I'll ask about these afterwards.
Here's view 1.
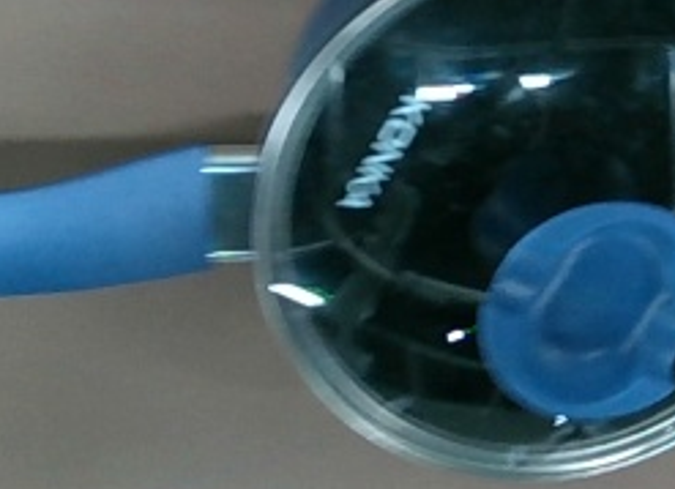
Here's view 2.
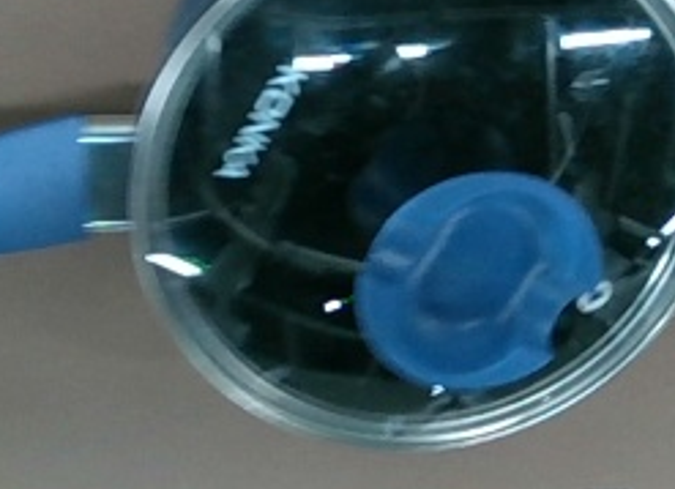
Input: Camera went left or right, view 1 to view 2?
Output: Right
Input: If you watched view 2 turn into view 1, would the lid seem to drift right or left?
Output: Right
